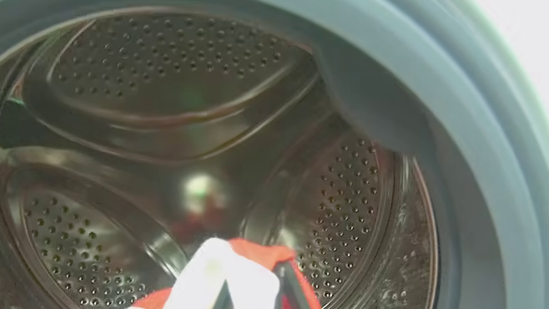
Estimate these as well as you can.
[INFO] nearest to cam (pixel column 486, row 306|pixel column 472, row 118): pixel column 472, row 118
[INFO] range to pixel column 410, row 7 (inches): 5.4
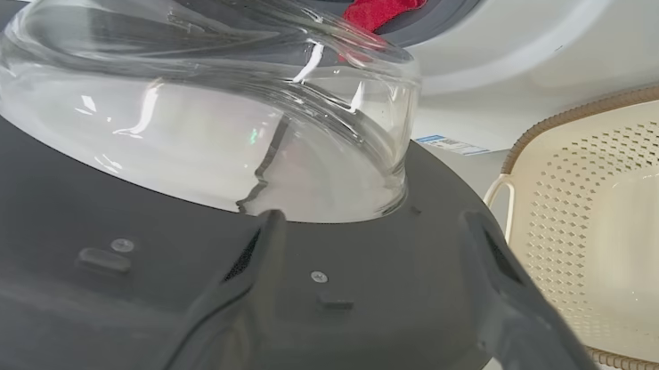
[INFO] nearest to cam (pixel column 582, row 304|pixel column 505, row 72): pixel column 505, row 72
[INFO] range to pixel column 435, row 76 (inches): 19.5
